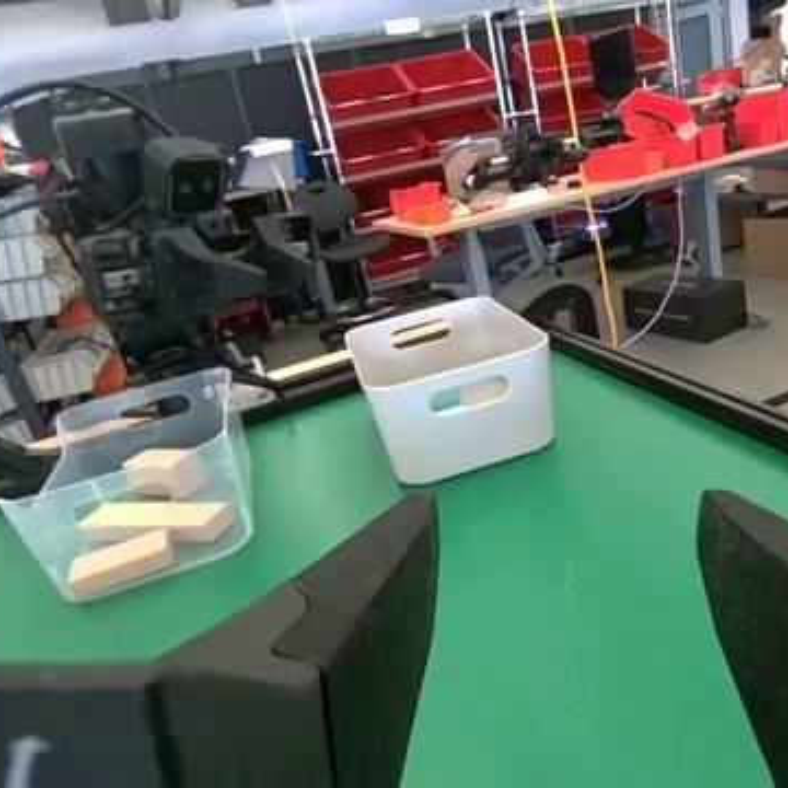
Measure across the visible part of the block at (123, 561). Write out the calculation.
Real span ≈ 6.5 cm
Edge pixels: (68, 584), (172, 542)
Span in pixels = √((172 − 68)² + (584 − 542)²) = 112 px
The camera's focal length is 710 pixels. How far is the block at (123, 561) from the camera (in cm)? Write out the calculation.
Distance = focal length × real span ÷ span in pixels = 710 × 6.5 ÷ 112 = 41.2 cm
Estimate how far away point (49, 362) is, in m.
2.36
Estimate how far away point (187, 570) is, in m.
0.46
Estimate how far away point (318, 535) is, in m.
0.47
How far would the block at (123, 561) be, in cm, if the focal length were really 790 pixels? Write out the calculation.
Distance = focal length × real span ÷ span in pixels = 790 × 6.5 ÷ 112 = 45.8 cm
